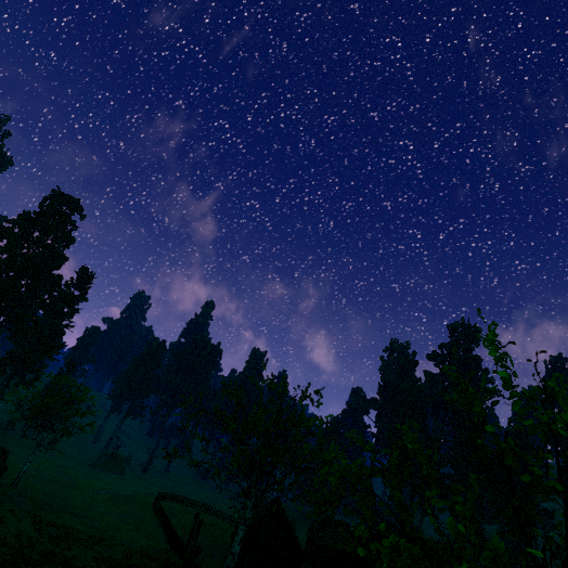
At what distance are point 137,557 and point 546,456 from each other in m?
34.0

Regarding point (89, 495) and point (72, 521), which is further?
point (89, 495)

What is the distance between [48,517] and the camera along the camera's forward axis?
29.7m

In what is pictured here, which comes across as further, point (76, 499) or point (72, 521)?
point (76, 499)

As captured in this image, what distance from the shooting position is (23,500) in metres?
30.8

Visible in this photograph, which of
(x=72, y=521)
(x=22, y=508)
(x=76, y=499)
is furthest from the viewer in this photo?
(x=76, y=499)

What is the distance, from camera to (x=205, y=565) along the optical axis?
3719cm

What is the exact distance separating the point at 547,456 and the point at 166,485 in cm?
8794

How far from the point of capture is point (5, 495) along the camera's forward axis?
29568 mm

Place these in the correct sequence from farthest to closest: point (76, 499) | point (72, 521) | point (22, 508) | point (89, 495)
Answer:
point (89, 495) → point (76, 499) → point (72, 521) → point (22, 508)

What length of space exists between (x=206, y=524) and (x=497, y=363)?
61195 mm

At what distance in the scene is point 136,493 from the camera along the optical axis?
50820 mm

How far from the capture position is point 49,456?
214ft

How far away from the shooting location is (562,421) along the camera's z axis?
5059 mm

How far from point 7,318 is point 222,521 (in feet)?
163

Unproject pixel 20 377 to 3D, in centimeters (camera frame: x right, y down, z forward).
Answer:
(-5353, 1920, 7250)

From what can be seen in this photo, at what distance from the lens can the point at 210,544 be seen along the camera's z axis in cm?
4835

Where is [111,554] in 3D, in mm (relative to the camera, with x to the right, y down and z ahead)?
(-13455, 21213, 27264)

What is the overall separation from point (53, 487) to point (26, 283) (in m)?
33.0

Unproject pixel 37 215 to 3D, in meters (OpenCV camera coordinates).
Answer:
(-45.12, -12.58, 66.01)

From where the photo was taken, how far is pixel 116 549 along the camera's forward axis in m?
28.6

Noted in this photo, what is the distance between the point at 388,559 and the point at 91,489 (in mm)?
59841

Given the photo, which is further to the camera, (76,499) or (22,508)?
(76,499)
